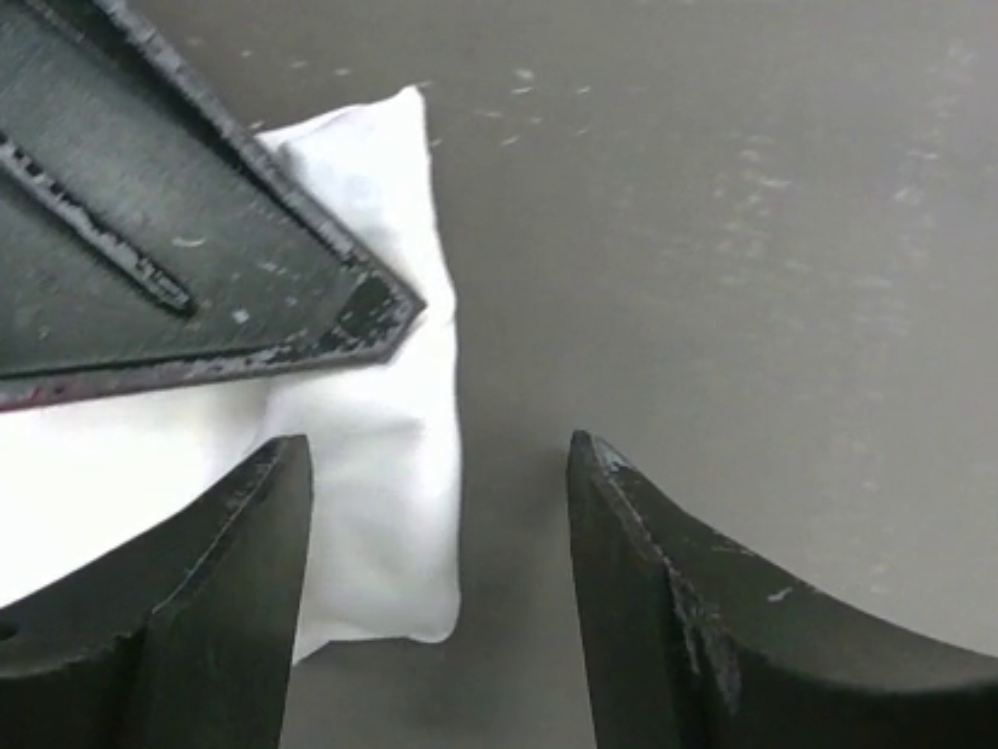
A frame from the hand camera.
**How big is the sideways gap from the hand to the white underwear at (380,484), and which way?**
0.9 centimeters left

